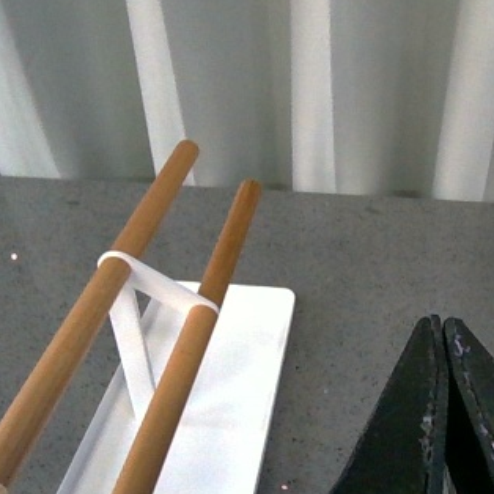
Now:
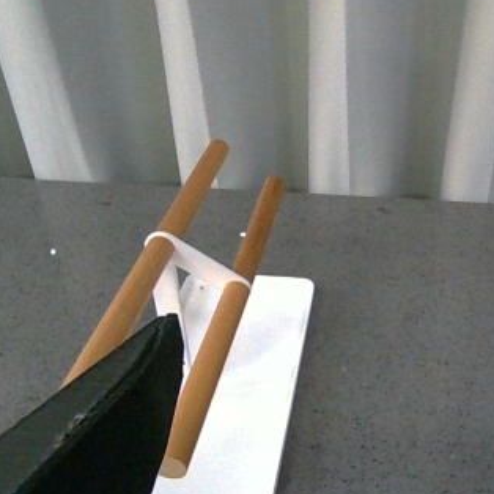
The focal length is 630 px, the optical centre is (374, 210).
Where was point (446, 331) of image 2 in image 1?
hidden
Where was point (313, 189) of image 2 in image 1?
[297, 187]
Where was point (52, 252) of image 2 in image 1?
[13, 257]
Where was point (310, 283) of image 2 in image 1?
[291, 294]
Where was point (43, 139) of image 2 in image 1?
[5, 133]
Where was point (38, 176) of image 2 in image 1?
[2, 172]
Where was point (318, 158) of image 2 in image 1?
[302, 154]
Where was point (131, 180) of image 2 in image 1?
[103, 176]
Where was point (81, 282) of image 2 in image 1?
[42, 292]
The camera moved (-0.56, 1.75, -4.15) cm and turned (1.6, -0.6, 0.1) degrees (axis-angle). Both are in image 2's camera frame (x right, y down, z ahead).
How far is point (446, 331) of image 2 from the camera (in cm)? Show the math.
Match in image 1: hidden, so can't triangulate
Estimated depth ~ 51.0 cm
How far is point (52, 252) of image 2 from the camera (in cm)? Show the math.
Match in image 1: (13, 257)
Lens distortion: small
Without the rotation = (13, 257) rotated by (-1.6, 0.6, -0.1) degrees = (21, 275)
Parallax in x = 21 - 52 = -31 px
Pixels from centre = 21 - 374 = -353 px
Depth = (focal length * move right - pixels from centre * move ahead) / parallax = (630 * (-0.56) - (-353) * (-4.15)) / (-31) = (-352.8 - 1464.95) / (-31) = -1817.75 / (-31) = 58.6 cm
